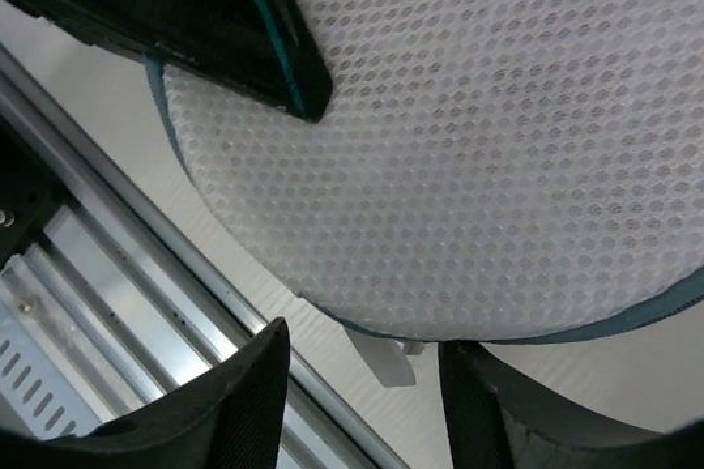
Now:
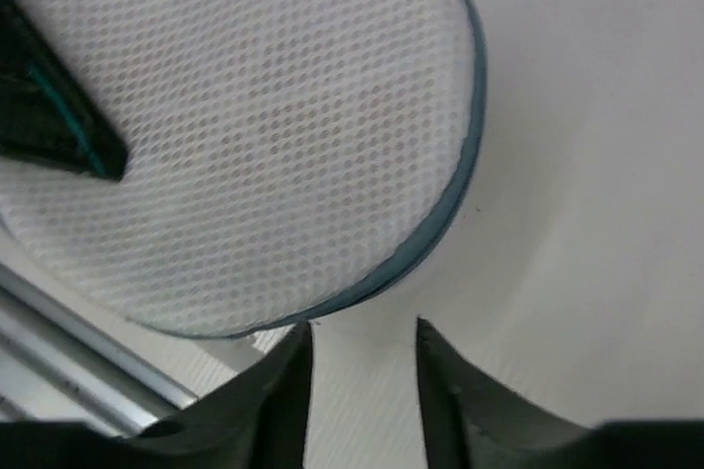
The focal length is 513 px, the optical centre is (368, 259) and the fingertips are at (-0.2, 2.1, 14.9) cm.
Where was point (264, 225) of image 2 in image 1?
[493, 216]
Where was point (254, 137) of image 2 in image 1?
[497, 98]
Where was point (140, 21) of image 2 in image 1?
out of view
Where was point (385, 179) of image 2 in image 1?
[679, 189]
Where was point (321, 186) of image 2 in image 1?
[580, 180]
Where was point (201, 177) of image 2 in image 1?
[418, 137]
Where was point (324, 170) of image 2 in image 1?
[587, 160]
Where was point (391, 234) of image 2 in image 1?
[674, 267]
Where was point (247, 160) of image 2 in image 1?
[482, 126]
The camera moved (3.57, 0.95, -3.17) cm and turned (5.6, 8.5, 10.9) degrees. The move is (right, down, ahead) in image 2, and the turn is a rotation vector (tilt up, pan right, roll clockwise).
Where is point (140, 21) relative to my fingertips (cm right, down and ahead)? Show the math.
Match in image 1: out of view, so can't triangulate
Depth ≈ 17.1 cm
Right of the camera ≈ -7.7 cm
Down from the camera ≈ -8.1 cm
Offset = (right, down, depth) − fingertips = (-7.7, -8.1, 17.1) − (-0.2, 2.1, 14.9) = (-7.5, -10.2, 2.2) cm
Would closing now pinch that exact spot? no
